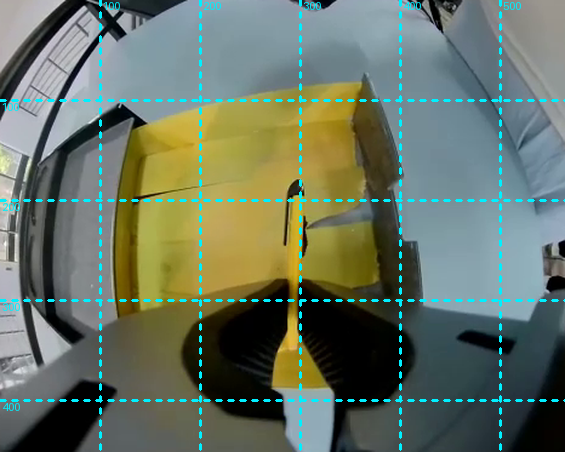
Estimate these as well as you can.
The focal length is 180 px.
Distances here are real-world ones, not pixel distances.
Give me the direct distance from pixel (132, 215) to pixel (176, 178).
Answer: 2.7 inches
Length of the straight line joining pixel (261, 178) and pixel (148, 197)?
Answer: 5.0 inches
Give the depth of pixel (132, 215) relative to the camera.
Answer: 6.8 inches
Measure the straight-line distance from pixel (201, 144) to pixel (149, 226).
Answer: 3.9 inches
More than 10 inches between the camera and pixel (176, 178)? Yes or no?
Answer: no
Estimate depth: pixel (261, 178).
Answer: 6.1 inches
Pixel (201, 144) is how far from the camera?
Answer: 6.4 inches
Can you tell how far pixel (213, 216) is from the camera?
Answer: 6.3 inches
